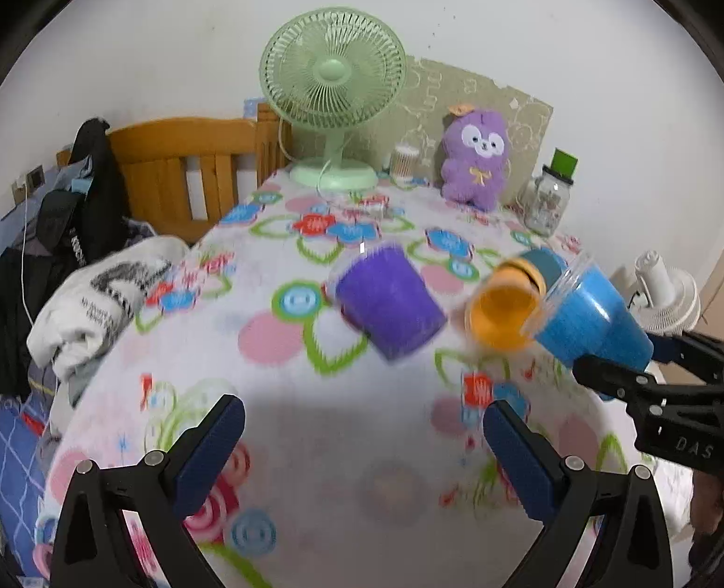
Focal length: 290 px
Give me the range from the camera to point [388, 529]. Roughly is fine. approximately 13 cm
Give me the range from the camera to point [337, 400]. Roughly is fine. approximately 19 cm
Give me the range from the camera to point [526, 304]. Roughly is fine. approximately 23 cm
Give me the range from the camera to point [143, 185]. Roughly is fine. approximately 61 cm
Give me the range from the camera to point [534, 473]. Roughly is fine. approximately 6 cm
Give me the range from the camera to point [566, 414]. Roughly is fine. approximately 20 cm
